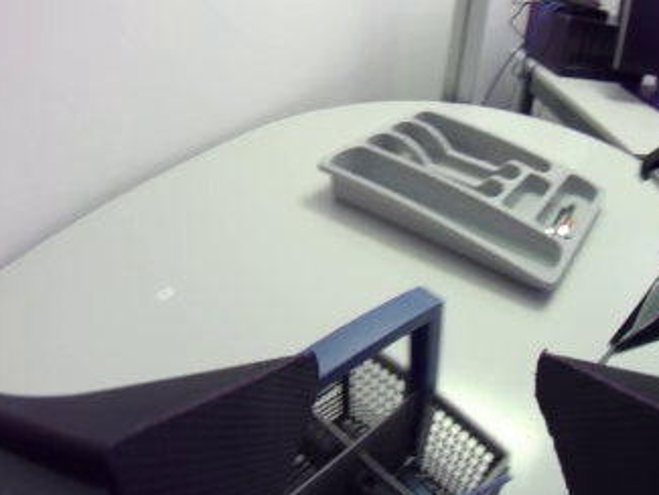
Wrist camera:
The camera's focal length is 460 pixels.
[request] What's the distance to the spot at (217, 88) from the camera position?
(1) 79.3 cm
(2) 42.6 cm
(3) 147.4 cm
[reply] 1
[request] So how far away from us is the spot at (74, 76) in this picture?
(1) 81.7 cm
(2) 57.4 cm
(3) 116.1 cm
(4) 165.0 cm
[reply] 2
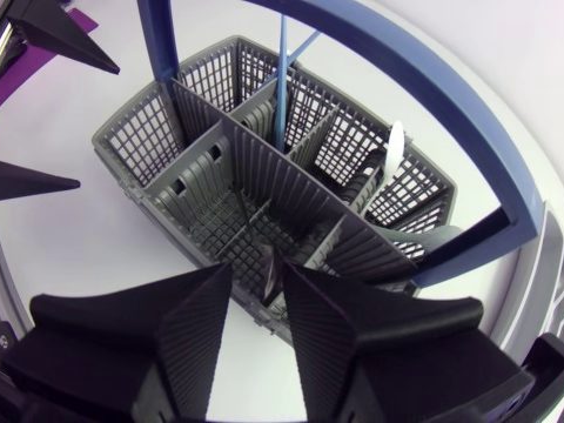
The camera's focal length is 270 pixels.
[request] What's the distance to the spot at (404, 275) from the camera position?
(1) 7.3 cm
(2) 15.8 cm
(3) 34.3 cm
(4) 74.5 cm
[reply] 2
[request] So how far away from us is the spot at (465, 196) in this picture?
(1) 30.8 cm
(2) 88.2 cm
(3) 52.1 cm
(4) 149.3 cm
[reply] 1
